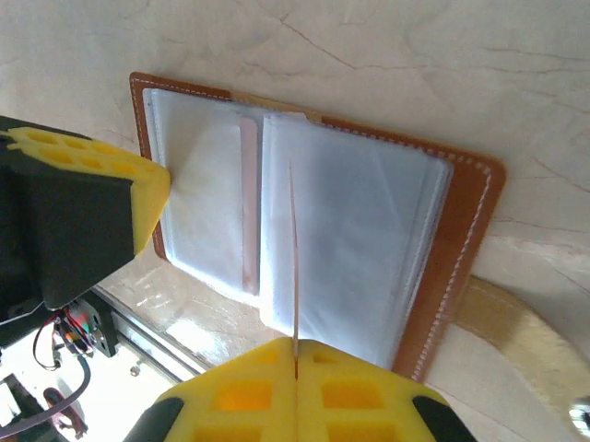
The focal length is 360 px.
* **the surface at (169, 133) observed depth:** 16.7 cm
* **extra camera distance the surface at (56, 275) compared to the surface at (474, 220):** 2.1 cm
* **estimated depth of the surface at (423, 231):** 11.7 cm
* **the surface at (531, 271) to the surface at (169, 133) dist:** 15.2 cm
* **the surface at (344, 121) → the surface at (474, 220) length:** 5.2 cm
